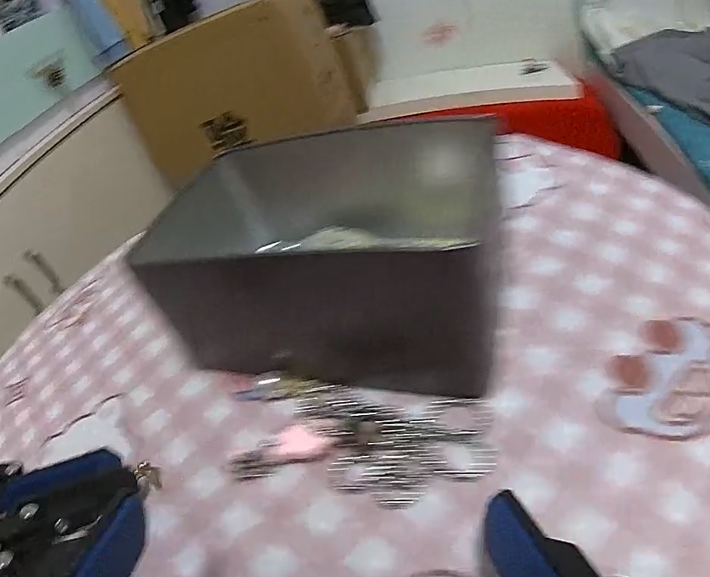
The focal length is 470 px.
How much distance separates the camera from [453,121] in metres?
0.188

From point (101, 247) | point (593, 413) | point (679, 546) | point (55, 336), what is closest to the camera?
point (679, 546)

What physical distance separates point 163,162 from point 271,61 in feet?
1.288

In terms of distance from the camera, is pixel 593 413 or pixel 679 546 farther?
pixel 593 413

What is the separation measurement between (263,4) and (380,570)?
0.963 metres

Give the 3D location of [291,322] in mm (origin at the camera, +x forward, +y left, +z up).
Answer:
(166, 23, -12)

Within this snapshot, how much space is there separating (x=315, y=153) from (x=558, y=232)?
0.125 meters

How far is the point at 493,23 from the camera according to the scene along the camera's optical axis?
136.9 centimetres

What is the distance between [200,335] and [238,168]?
9.6 cm

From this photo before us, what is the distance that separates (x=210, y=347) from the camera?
19.7 cm

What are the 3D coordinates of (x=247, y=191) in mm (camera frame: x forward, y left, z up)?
(247, 57, 54)

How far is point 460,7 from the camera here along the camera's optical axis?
53.22 inches

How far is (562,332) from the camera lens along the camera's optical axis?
17.6 centimetres

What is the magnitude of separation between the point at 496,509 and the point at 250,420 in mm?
114

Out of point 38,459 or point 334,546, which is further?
point 38,459

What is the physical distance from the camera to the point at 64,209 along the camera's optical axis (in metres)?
0.815

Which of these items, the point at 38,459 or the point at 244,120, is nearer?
the point at 38,459

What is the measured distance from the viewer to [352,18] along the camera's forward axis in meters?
1.249

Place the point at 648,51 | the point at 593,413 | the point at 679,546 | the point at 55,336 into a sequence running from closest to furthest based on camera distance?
1. the point at 679,546
2. the point at 593,413
3. the point at 55,336
4. the point at 648,51

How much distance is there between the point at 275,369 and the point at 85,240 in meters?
0.865

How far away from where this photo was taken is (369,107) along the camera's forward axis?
1343mm

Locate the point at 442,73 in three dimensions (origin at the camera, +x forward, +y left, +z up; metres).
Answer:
(1.490, -0.310, 0.756)

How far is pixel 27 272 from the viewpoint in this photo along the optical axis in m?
0.711
